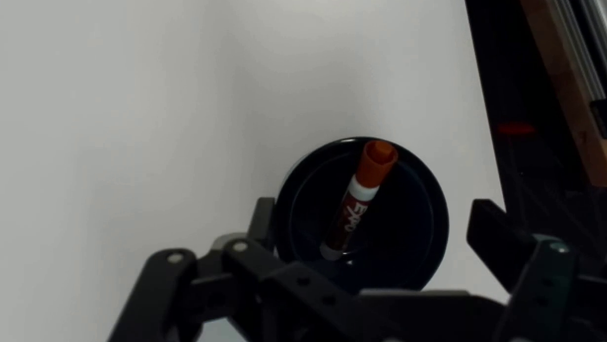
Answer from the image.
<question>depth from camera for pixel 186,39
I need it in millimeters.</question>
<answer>282 millimeters</answer>
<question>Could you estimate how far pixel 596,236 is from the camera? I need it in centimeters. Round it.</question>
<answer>109 centimeters</answer>
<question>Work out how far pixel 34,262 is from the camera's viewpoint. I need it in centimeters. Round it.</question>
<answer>28 centimeters</answer>
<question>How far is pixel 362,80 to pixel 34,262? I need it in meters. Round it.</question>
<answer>0.30 meters</answer>
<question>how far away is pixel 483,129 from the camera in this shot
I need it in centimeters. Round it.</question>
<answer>31 centimeters</answer>
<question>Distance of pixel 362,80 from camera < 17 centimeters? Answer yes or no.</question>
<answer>No</answer>
